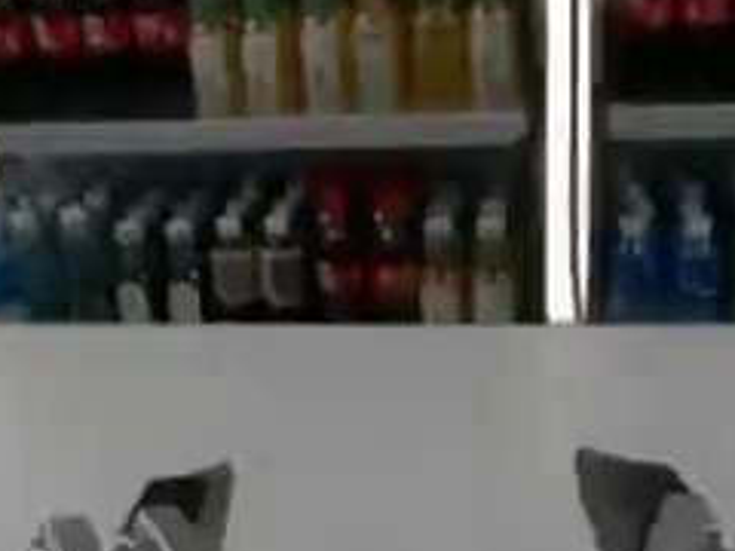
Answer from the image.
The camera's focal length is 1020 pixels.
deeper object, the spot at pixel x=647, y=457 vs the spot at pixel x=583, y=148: spot at pixel x=583, y=148
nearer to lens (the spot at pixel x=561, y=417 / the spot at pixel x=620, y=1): spot at pixel x=561, y=417
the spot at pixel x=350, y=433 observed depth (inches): 18.8
